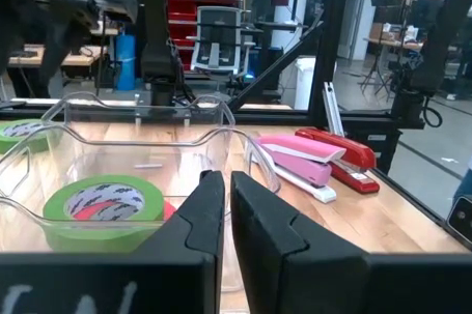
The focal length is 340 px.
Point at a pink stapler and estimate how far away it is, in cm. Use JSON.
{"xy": [302, 157], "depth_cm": 49.3}
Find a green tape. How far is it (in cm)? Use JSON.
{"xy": [127, 190], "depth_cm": 37.8}
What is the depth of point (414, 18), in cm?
364.2
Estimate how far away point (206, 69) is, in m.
3.55
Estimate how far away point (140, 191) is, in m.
0.38
